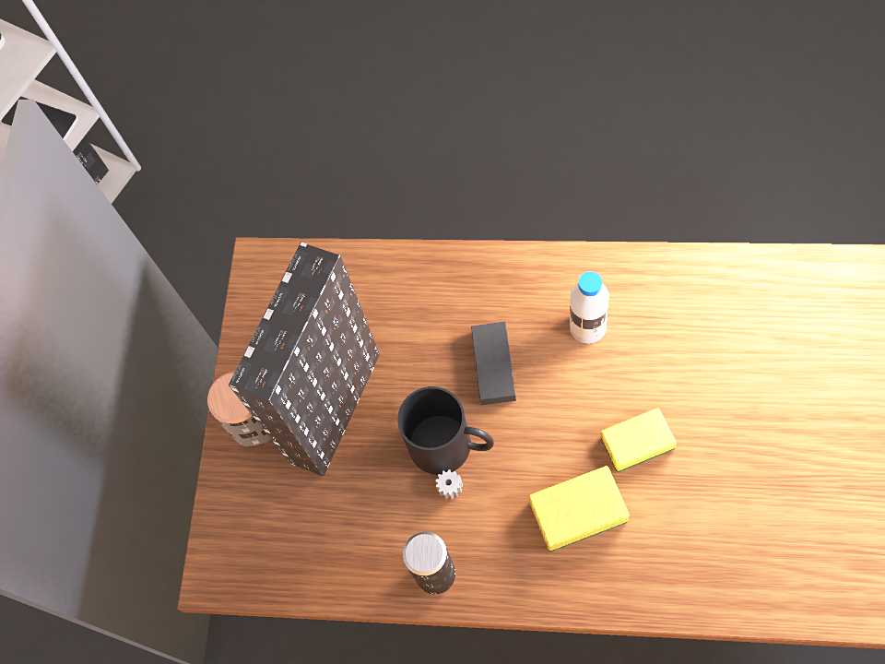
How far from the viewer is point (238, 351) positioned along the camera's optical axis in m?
1.596

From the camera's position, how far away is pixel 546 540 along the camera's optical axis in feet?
4.632

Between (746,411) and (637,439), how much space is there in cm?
15.8

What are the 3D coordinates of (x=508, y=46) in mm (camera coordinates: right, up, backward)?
(155, 671, -2583)

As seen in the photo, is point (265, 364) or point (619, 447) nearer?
point (265, 364)

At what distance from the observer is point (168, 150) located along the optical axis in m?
2.560

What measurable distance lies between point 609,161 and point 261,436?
1230 millimetres

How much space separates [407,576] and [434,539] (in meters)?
0.144

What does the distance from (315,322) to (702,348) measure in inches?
22.27

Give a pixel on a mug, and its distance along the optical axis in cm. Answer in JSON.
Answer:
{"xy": [437, 427], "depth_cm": 151.6}

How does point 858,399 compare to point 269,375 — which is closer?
point 269,375

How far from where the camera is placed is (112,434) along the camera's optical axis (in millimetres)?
1644

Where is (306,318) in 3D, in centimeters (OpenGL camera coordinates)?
(-15.6, 1.5, -126.0)

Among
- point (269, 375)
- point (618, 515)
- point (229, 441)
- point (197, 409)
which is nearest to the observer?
point (269, 375)

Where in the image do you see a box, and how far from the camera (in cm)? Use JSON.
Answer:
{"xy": [308, 360], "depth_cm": 130.1}

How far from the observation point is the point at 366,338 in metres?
1.488

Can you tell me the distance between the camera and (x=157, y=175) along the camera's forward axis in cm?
253.5

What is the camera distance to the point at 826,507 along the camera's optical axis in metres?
1.424

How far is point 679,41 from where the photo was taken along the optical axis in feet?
8.338
